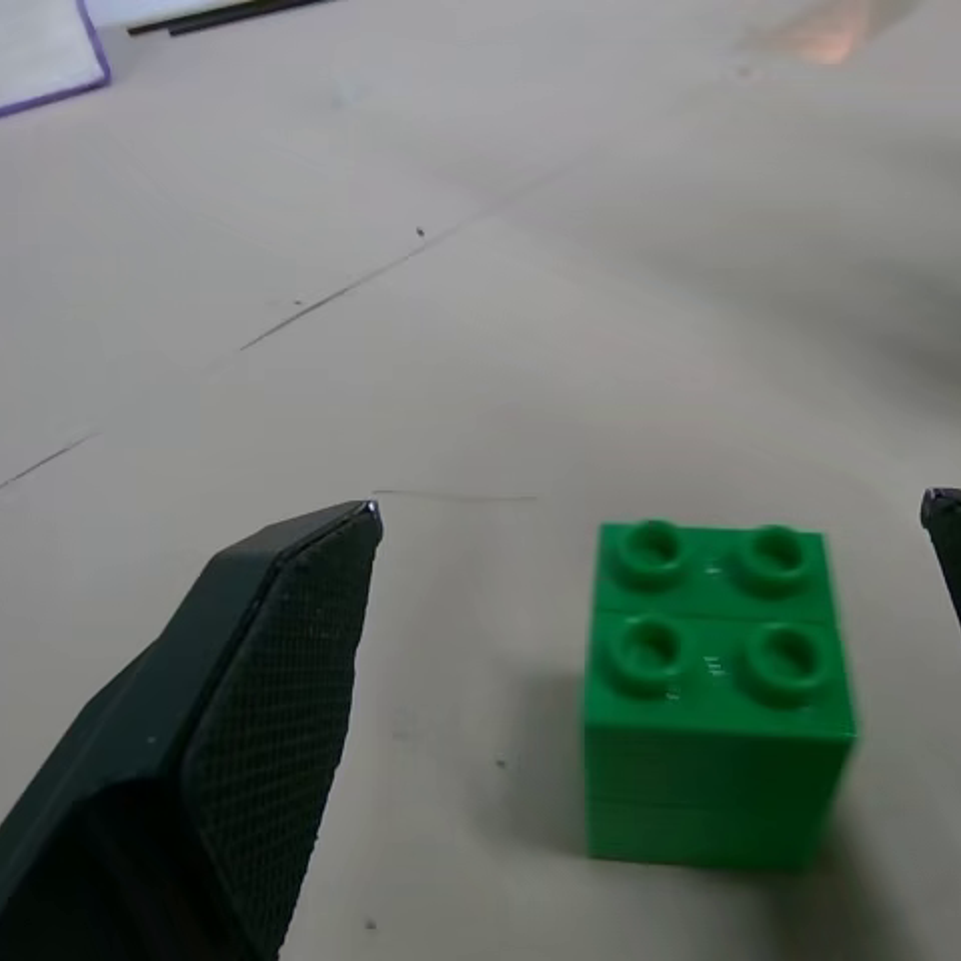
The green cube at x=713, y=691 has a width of three centimetres.
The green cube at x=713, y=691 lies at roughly nine centimetres from the camera.
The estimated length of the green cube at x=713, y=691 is five centimetres.
